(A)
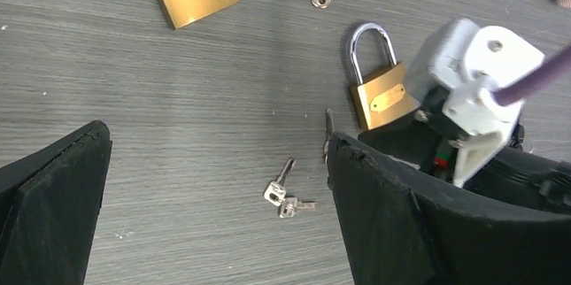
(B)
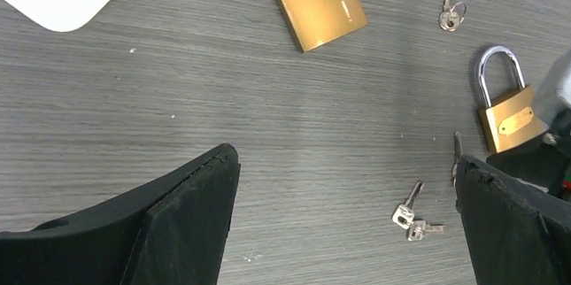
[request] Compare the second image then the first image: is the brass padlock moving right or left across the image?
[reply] left
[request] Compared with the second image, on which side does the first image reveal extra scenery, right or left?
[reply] right
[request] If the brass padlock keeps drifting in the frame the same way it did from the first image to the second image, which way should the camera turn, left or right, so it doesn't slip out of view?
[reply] right
